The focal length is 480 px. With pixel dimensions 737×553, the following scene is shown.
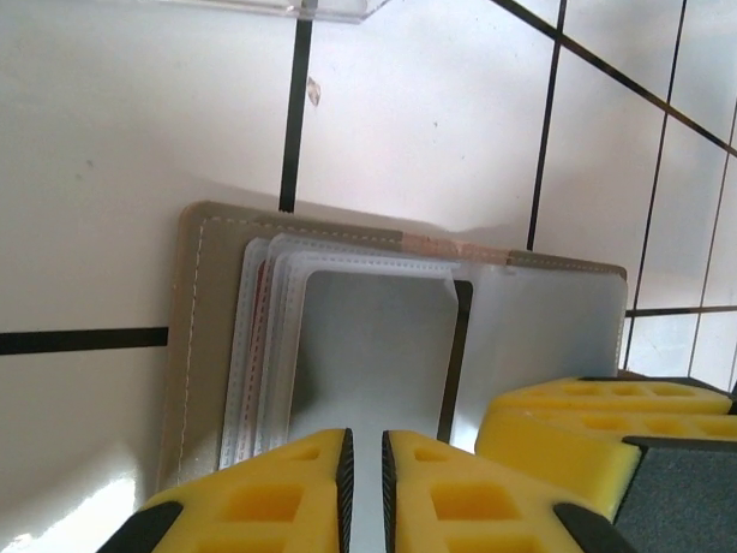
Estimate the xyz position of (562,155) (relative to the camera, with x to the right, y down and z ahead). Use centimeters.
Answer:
(7.2, -4.5, 17.7)

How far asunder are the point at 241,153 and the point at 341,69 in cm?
3.3

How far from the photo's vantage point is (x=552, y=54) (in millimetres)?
164

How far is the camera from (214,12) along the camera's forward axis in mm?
92

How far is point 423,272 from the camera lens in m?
0.116

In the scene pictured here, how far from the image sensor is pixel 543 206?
17.3cm

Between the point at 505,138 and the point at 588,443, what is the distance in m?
0.096

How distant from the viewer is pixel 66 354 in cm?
8.5

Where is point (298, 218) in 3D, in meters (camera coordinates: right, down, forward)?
(-0.016, -0.013, 0.109)

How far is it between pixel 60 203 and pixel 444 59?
103 mm

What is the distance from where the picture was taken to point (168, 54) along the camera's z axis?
0.088 metres

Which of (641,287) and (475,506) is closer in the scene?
(475,506)

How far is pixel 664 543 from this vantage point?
97 mm

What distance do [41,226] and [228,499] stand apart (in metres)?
0.055

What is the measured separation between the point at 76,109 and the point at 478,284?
0.321ft

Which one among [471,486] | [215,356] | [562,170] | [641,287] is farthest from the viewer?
[641,287]

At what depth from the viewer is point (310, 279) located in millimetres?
97

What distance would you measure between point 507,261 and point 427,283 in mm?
33

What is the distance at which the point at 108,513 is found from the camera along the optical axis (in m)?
0.093

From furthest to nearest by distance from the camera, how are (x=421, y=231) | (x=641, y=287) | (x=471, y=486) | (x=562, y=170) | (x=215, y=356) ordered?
(x=641, y=287) > (x=562, y=170) > (x=421, y=231) > (x=215, y=356) > (x=471, y=486)

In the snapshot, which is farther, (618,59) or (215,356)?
(618,59)

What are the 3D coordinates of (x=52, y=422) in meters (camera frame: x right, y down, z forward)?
(-0.058, 0.027, 0.085)

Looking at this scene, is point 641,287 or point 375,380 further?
point 641,287
